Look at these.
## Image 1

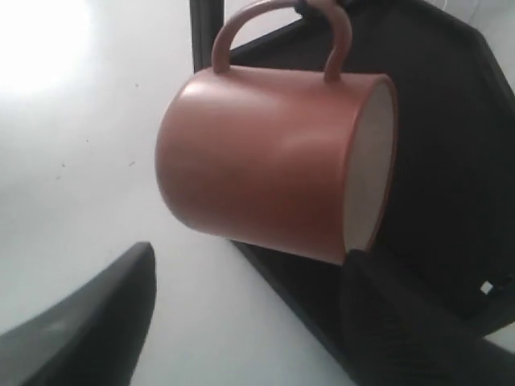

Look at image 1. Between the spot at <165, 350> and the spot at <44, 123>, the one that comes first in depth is the spot at <165, 350>.
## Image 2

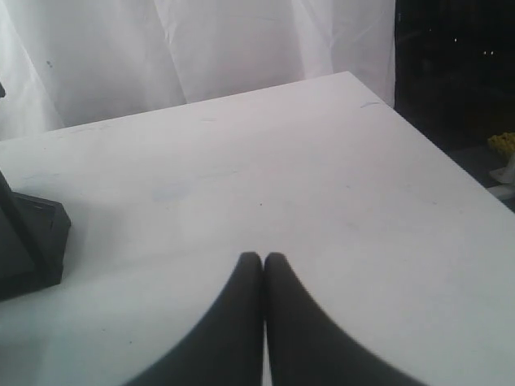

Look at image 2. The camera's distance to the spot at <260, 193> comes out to 17.4 in.
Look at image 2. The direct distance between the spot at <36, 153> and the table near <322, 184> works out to 17.2 in.
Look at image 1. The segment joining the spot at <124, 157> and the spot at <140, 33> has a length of 9.3 in.
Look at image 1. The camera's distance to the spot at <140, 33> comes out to 23.4 in.
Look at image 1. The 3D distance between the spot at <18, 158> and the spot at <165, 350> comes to 11.1 in.
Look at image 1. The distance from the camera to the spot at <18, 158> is 17.7 in.
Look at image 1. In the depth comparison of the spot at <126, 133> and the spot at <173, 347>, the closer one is the spot at <173, 347>.
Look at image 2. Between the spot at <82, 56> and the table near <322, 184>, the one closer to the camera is the table near <322, 184>.
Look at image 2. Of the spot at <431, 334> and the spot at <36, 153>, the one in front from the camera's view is the spot at <431, 334>.
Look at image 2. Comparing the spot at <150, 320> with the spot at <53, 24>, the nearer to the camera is the spot at <150, 320>.
